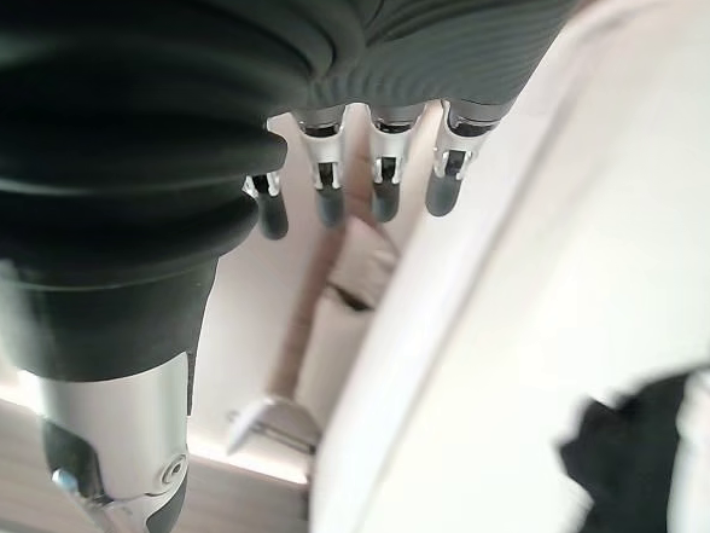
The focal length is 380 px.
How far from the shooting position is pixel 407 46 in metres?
0.069

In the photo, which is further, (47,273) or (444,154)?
(444,154)

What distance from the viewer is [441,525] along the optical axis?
62.2 cm

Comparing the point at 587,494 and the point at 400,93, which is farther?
the point at 587,494

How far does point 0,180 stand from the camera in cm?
4.6

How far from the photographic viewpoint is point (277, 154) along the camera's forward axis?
72mm

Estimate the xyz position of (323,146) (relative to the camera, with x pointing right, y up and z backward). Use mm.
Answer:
(-12, 44, -144)

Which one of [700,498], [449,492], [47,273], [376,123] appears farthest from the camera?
[449,492]

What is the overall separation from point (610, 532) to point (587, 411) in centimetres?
11.8

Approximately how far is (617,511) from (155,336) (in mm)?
415

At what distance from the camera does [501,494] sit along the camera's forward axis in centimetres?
51.8

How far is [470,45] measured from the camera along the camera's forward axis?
0.070 metres

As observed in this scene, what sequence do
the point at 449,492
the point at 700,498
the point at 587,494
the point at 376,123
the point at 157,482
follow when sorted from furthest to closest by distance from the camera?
the point at 449,492 > the point at 587,494 > the point at 700,498 > the point at 376,123 > the point at 157,482

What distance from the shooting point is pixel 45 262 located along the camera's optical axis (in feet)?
0.161

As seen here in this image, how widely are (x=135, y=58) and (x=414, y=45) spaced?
0.147 feet

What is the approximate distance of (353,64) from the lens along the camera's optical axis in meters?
0.069

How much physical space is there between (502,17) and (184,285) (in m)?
0.068

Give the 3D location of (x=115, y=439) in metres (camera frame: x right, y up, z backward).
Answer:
(-0.040, -0.029, -0.061)

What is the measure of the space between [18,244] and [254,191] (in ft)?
0.306

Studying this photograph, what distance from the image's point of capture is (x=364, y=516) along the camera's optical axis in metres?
0.942

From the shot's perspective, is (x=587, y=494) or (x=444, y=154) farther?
(x=587, y=494)

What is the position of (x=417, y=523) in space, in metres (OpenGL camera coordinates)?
(0.115, -0.478, -0.694)
